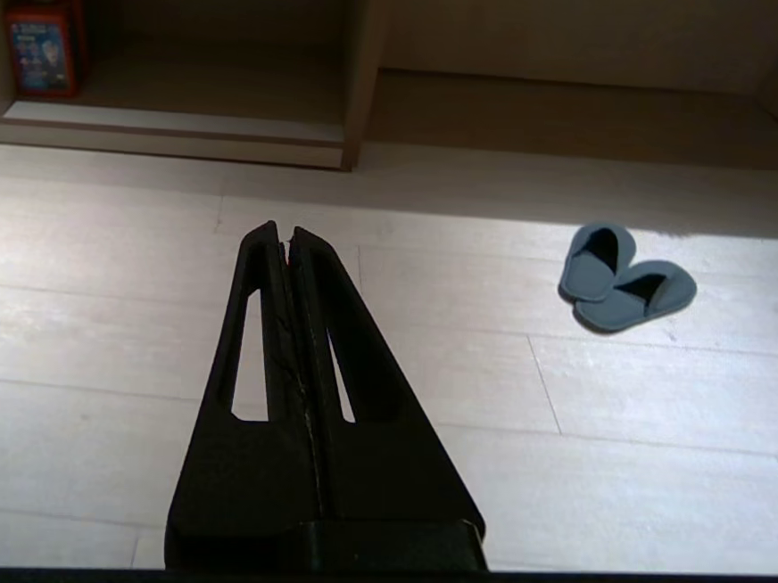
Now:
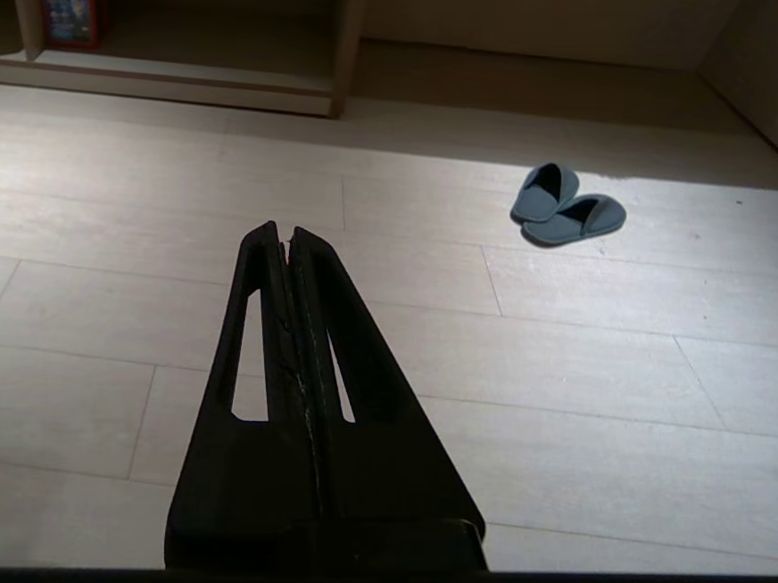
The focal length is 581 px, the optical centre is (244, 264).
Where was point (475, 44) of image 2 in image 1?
[499, 71]
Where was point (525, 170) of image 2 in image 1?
[571, 230]
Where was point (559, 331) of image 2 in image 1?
[634, 454]
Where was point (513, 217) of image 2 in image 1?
[562, 294]
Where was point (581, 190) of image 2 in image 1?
[639, 255]
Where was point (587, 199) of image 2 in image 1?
[651, 272]
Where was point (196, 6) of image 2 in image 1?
[188, 40]
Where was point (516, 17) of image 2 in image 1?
[546, 41]
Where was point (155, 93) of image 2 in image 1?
[142, 147]
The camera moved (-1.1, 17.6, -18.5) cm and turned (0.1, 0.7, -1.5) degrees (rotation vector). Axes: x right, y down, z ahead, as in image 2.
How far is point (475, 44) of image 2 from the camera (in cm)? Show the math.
In image 1: (499, 71)
Lens distortion: small
Corrected for the turn = (499, 71) rotated by (-0.1, -0.7, 1.5) degrees = (495, 80)
Disparity in y = 80 - 44 = 36 px
Pixels from centre = 80 - 264 = -184 px
Depth = (focal length * move down - pixels from centre * move ahead) / disparity = (581 * 17.6 - (-184) * (-18.5)) / 36 = (10225.6 - 3404) / 36 = 6821.6 / 36 = 189.5 cm
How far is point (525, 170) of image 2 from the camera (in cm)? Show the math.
In image 1: (571, 230)
Lens distortion: small
Corrected for the turn = (571, 230) rotated by (-0.1, -0.7, 1.5) degrees = (562, 240)
Disparity in y = 240 - 170 = 70 px
Pixels from centre = 240 - 264 = -24 px
Depth = (focal length * move down - pixels from centre * move ahead) / disparity = (581 * 17.6 - (-24) * (-18.5)) / 70 = (10225.6 - 444) / 70 = 9781.6 / 70 = 139.7 cm
